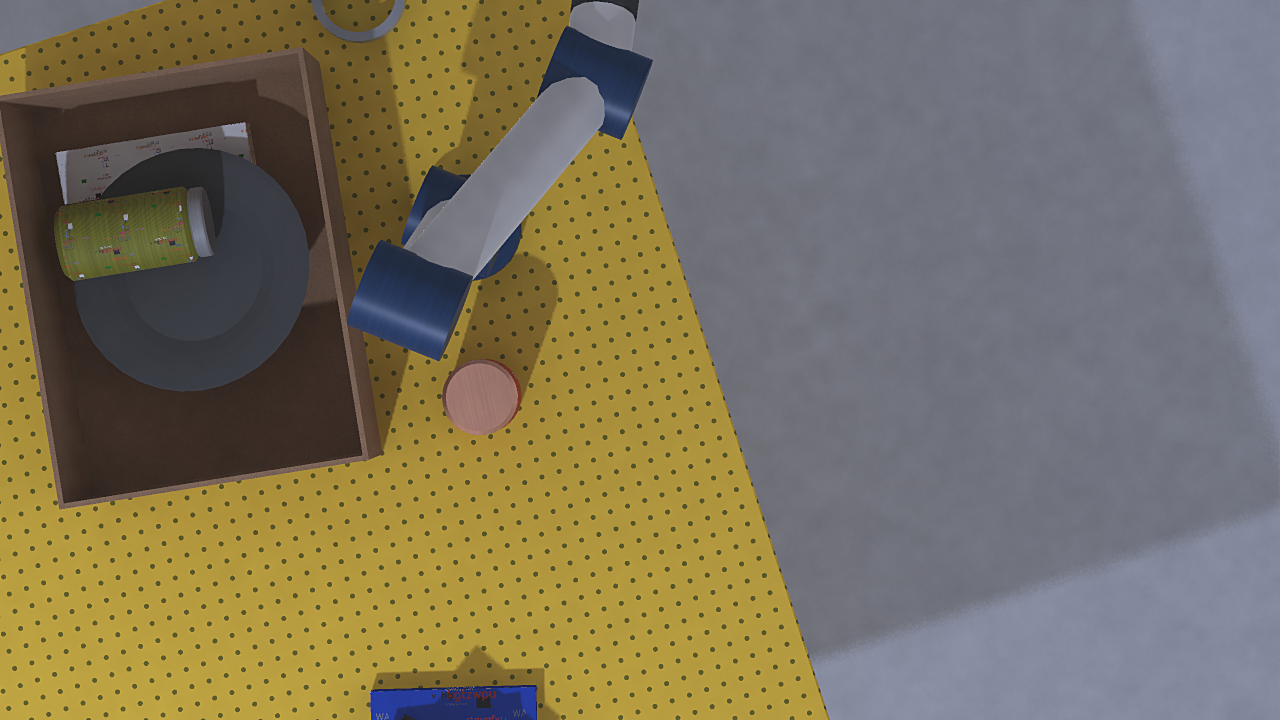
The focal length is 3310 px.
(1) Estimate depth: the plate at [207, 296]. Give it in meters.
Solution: 3.28 m.
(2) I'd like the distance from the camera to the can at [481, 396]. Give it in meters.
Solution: 3.23 m.
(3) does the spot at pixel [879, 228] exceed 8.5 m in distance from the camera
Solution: No.
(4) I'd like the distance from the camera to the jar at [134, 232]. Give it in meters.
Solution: 3.21 m.
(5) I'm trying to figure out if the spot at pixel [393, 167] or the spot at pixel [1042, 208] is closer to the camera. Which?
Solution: The spot at pixel [393, 167].
